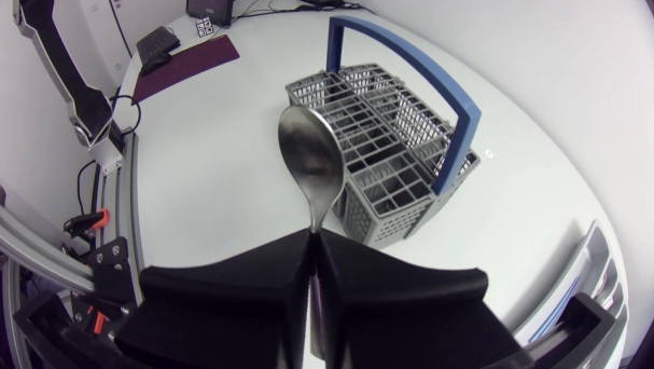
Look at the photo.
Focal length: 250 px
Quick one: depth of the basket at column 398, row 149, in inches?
9.7 inches
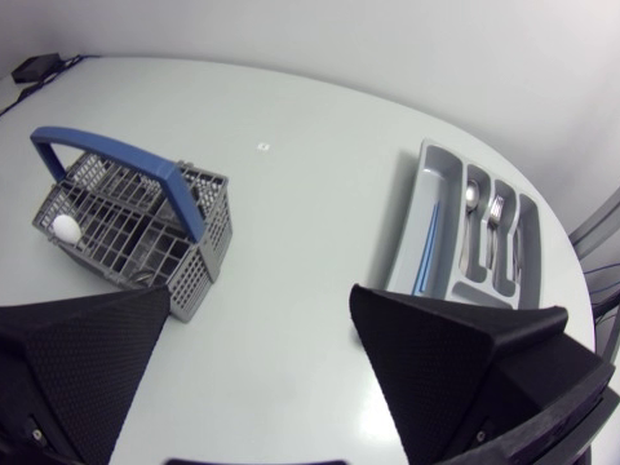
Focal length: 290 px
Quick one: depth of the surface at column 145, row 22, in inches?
21.6 inches
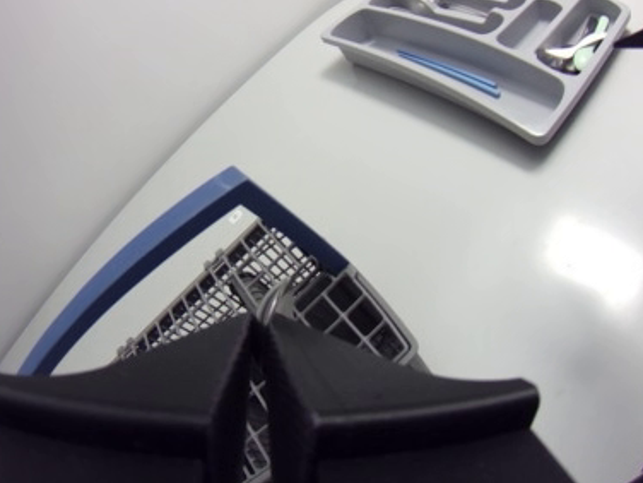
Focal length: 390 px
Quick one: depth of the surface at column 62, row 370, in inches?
18.9 inches
